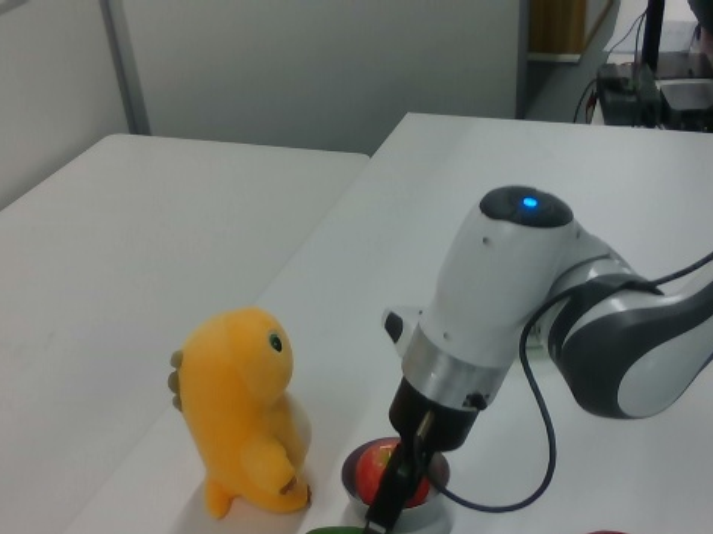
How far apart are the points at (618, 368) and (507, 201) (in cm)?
14.9
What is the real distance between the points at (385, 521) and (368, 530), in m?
0.033
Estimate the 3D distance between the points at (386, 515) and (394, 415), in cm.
9.0
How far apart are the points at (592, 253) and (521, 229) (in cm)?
8.9
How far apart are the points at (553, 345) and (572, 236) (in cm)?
8.9
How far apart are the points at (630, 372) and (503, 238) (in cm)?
13.6
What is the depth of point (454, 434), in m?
0.792
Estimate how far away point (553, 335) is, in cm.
73.8
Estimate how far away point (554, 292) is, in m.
0.741
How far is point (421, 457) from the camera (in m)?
0.805
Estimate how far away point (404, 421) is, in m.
0.795
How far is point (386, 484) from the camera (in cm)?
78.7
